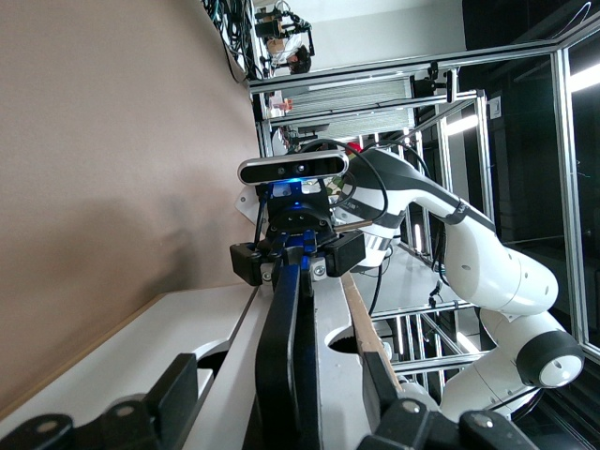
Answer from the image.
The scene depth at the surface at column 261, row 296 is 33.3 cm.
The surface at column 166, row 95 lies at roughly 50.3 cm from the camera.
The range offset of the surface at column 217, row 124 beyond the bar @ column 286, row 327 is 63.2 cm.
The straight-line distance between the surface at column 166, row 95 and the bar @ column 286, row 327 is 45.3 cm.
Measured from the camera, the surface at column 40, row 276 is 23.4 cm away.
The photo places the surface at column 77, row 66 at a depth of 30.4 cm.
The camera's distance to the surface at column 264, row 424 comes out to 13.6 cm.
